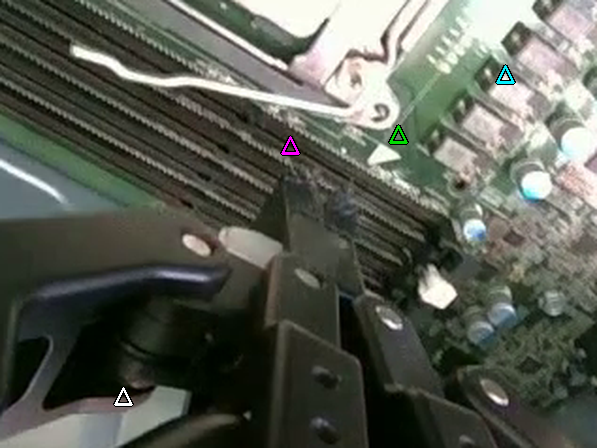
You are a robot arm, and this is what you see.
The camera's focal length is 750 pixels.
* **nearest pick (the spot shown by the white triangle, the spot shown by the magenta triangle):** the spot shown by the white triangle
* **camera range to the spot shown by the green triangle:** 203 millimeters
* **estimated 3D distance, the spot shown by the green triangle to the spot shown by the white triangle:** 120 millimeters
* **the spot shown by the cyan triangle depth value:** 188 millimeters
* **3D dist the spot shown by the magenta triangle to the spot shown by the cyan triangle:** 56 millimeters
